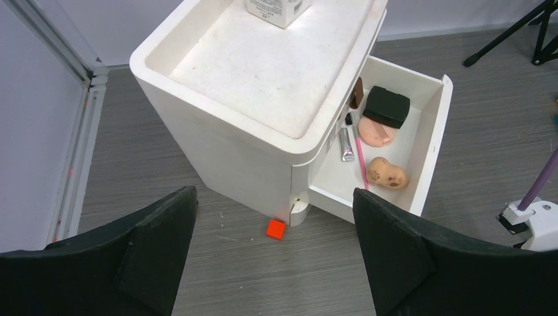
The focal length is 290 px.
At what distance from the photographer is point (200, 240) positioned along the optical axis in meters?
0.462

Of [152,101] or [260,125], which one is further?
[152,101]

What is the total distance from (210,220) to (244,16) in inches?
12.38

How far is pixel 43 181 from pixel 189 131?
392mm

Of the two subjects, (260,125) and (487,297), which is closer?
(487,297)

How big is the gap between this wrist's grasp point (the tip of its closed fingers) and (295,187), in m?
0.173

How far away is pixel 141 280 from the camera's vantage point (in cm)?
9.0

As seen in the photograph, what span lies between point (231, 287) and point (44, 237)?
359 millimetres

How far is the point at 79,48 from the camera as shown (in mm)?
605

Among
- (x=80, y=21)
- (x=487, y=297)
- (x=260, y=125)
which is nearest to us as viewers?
(x=487, y=297)

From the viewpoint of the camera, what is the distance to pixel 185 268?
0.443m

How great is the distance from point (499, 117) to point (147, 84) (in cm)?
63.2

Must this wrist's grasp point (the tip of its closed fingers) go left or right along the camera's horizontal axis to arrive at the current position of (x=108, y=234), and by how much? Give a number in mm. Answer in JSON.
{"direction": "left", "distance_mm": 48}

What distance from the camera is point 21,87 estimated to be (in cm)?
48.7

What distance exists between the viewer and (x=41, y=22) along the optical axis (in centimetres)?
52.8

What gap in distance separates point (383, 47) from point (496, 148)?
12.38 inches

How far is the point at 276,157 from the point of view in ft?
0.874

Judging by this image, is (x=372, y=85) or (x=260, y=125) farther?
(x=372, y=85)

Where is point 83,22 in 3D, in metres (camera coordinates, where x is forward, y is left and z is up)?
(0.562, 0.390, 0.274)

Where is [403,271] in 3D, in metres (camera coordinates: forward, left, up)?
(0.090, -0.040, -0.036)

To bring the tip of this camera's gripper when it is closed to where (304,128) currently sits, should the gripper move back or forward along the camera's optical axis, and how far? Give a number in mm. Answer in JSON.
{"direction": "forward", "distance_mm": 124}

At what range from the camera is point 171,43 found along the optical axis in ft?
0.962

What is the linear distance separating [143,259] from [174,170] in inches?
17.85

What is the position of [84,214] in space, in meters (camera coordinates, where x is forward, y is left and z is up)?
(0.486, 0.335, -0.094)

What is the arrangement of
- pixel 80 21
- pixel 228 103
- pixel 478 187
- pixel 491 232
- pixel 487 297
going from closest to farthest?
1. pixel 487 297
2. pixel 228 103
3. pixel 491 232
4. pixel 478 187
5. pixel 80 21

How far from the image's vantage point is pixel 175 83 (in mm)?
263

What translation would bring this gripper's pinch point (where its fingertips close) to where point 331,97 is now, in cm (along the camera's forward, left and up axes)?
(12.8, -5.4, 7.8)
